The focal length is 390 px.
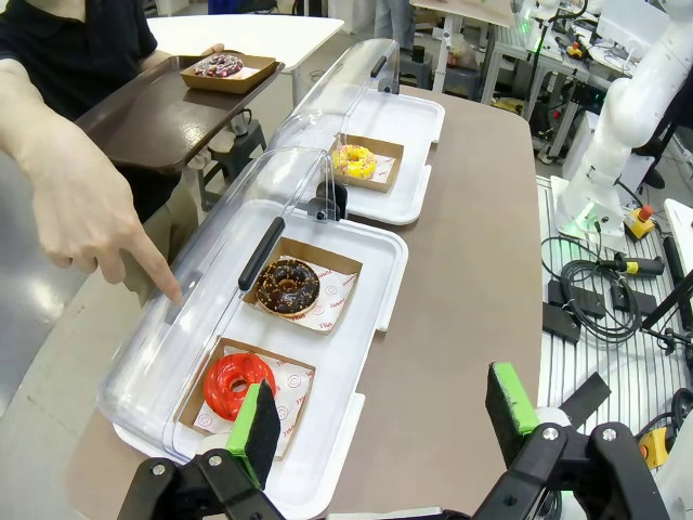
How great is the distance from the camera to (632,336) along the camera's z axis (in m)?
0.727

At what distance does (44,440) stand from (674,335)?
2069 millimetres

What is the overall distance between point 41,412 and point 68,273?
723mm

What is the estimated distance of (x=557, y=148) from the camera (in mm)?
2257

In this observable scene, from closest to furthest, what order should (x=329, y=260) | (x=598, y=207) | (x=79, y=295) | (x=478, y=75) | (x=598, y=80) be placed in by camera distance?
(x=329, y=260) < (x=598, y=207) < (x=79, y=295) < (x=598, y=80) < (x=478, y=75)

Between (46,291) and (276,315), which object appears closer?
(276,315)

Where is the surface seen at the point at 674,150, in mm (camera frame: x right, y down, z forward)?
(3317, -1164, 2826)

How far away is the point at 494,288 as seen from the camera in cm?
61.6

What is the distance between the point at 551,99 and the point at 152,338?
9.805 ft

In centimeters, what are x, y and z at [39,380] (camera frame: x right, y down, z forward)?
(-132.3, 49.9, 127.7)

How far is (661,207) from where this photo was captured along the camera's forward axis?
7.248 ft

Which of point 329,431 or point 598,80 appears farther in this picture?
point 598,80

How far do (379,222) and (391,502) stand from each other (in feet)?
1.484

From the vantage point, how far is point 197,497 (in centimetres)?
9.8

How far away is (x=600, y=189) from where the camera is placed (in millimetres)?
815

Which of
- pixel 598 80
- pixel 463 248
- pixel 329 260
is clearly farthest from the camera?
pixel 598 80

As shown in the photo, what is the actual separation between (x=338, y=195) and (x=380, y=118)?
0.355 meters

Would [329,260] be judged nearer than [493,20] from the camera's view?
Yes

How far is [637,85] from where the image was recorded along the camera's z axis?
59.9cm

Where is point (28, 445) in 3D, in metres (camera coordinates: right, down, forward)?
(-1.292, 0.736, 1.094)

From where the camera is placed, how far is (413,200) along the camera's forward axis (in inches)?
27.31

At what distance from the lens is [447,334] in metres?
0.562

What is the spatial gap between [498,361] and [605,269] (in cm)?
51.0
